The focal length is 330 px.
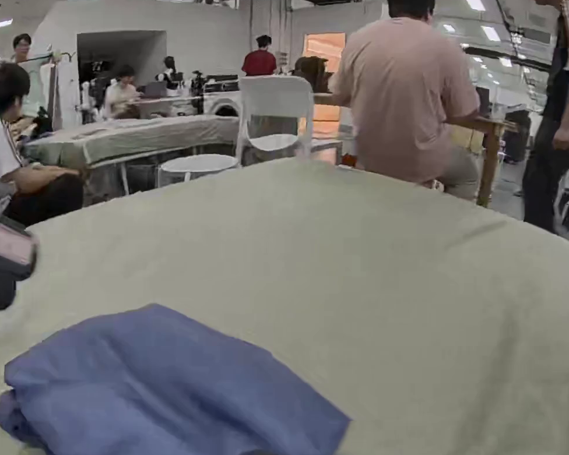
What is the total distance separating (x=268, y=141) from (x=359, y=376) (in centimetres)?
158.1

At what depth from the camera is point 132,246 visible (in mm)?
494

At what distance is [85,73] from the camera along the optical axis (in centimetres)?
467.8

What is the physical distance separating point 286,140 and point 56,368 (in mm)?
1581

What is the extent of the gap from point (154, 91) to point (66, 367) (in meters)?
3.98

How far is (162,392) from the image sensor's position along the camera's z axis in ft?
0.58

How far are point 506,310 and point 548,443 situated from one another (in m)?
0.20

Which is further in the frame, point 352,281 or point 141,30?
point 141,30

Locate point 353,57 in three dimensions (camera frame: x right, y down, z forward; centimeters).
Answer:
(29.1, -74.2, 132.3)

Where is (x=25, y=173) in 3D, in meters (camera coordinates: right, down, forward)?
(-0.950, -0.264, 1.001)

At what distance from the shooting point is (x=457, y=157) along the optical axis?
1.40 m

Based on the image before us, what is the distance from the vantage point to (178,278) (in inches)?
15.77

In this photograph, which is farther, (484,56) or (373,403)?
(484,56)

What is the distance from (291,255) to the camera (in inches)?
18.50

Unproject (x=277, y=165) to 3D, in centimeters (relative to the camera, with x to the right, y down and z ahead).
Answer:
(-2.1, -20.4, 108.9)

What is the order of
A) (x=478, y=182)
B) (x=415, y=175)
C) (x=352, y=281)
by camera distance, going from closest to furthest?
1. (x=352, y=281)
2. (x=415, y=175)
3. (x=478, y=182)

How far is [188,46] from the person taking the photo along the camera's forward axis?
637.0 centimetres

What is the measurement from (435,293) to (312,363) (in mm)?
213

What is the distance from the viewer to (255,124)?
1.76 m

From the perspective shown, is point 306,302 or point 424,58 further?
point 424,58

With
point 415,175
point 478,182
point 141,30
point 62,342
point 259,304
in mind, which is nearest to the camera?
point 62,342

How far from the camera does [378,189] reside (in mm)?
850

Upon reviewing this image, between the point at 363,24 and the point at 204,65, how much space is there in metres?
3.35
